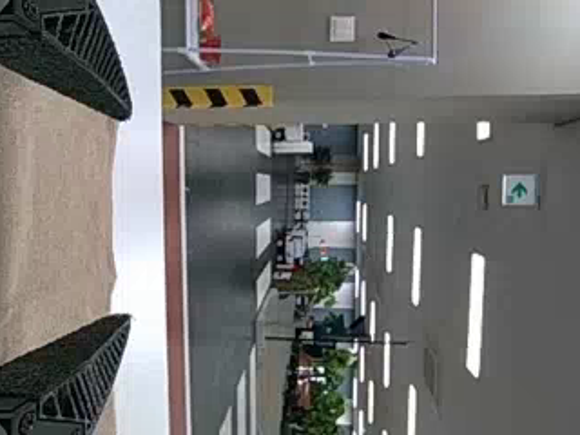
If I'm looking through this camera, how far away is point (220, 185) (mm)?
4335 mm
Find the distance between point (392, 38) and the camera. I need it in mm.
1911 mm
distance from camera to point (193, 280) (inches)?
134.7 in
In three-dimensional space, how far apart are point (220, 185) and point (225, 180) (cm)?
26.1 cm
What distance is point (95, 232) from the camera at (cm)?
39.8 cm
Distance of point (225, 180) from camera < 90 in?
no
